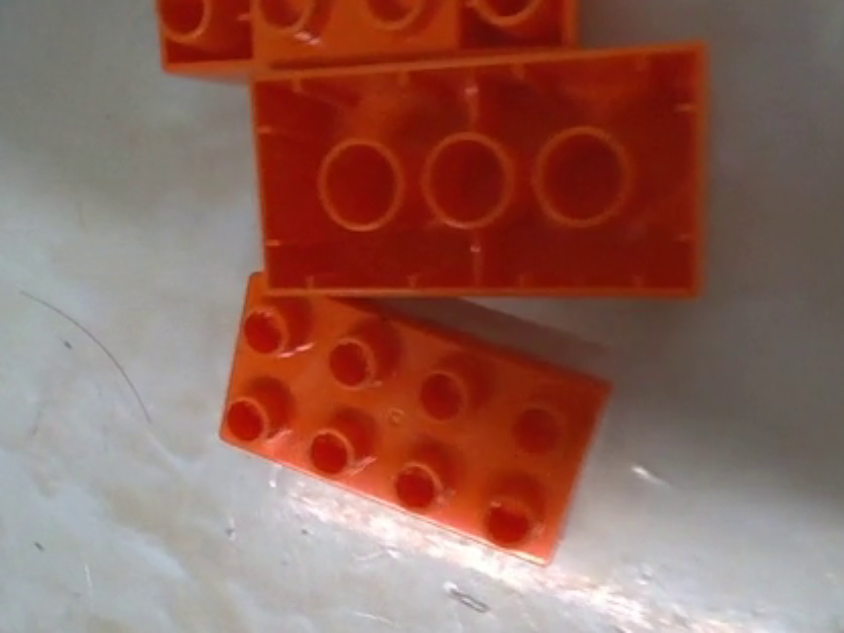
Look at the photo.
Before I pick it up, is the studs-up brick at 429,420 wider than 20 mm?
Yes
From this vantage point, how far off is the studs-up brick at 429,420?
Approx. 5.0 in
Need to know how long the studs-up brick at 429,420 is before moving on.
Approx. 2.4 in
